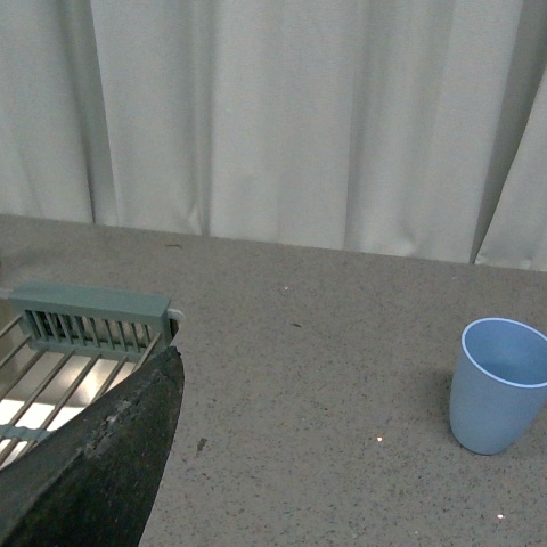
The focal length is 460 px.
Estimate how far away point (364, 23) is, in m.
0.518
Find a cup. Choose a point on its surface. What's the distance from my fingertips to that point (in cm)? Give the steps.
Where the fingertips would meet: pixel (367, 376), depth ~ 10.2 cm
Cup: pixel (508, 369), depth ~ 40.4 cm
Ahead = object depth - fingertip depth = 40.4 - 10.2 = 30.2 cm
Right of the fingertips ~ 15.3 cm
Down from the fingertips ~ 5.8 cm
Straight-line distance = sqrt(ahead**2 + right**2 + down**2) = sqrt(30.2**2 + 15.3**2 + 5.8**2) = 34.3 cm
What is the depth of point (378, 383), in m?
0.461
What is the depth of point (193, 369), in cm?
46.6
